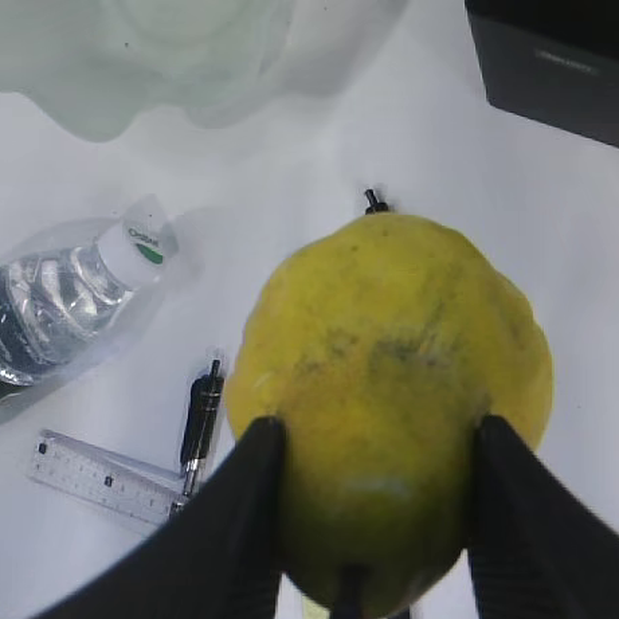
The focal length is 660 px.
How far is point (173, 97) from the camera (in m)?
0.363
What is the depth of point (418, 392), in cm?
10.9
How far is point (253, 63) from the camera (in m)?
0.357
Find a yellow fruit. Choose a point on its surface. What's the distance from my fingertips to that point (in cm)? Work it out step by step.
Where the fingertips would meet: at (373, 434), depth: about 12.1 cm
Yellow fruit: at (392, 403), depth: about 10.6 cm
Ahead = object depth - fingertip depth = 10.6 - 12.1 = -1.5 cm
Right of the fingertips: about 0.3 cm
Down from the fingertips: about -0.8 cm
Distance = sqrt(ahead^2 + right^2 + down^2) = sqrt((-1.5)^2 + 0.3^2 + (-0.8)^2) = 1.7 cm
